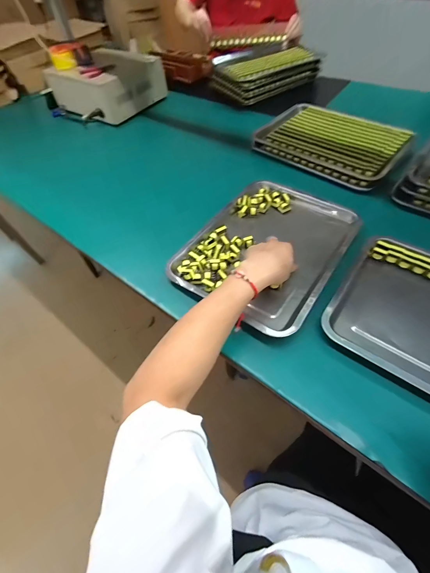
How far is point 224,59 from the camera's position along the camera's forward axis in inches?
40.85

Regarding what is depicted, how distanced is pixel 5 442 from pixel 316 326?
1.823 meters

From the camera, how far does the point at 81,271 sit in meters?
1.349

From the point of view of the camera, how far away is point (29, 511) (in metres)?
1.345

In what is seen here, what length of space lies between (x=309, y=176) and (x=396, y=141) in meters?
0.231

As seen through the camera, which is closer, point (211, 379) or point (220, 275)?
point (220, 275)

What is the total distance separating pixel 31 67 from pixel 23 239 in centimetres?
80.0

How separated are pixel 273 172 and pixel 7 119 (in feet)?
4.061

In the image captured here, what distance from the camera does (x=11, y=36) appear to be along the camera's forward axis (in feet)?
3.445

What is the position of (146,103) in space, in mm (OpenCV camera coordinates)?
(-266, -709, 995)

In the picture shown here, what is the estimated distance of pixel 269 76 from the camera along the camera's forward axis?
0.939 metres

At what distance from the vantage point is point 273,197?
0.633 metres

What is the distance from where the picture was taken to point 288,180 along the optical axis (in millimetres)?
812

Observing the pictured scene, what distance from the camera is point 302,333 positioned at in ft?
1.370

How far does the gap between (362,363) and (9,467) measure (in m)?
1.858

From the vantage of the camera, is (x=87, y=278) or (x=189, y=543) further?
(x=87, y=278)

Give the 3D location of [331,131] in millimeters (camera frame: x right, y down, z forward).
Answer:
(351, -467, 770)

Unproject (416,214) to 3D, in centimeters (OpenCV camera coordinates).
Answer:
(46.8, -16.8, 59.6)

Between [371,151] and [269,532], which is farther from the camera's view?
[371,151]

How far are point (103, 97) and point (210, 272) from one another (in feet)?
2.671

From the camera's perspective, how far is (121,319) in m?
1.366

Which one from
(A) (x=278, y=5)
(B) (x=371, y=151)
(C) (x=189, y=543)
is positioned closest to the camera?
(C) (x=189, y=543)

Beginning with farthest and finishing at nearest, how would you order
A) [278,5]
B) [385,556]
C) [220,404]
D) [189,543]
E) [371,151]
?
[278,5], [220,404], [371,151], [385,556], [189,543]
